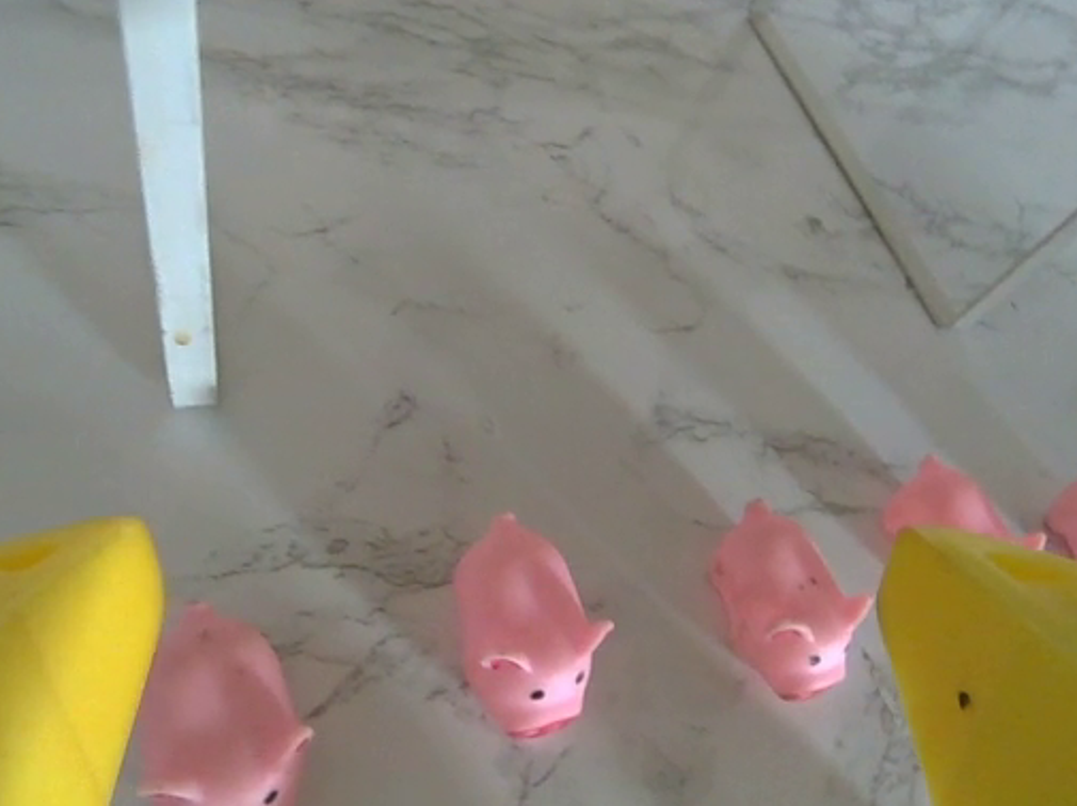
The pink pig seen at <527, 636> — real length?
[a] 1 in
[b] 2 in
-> b
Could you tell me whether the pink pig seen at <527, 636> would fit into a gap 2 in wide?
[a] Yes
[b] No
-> a
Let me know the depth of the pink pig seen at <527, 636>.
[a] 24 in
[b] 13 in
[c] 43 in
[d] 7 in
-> d
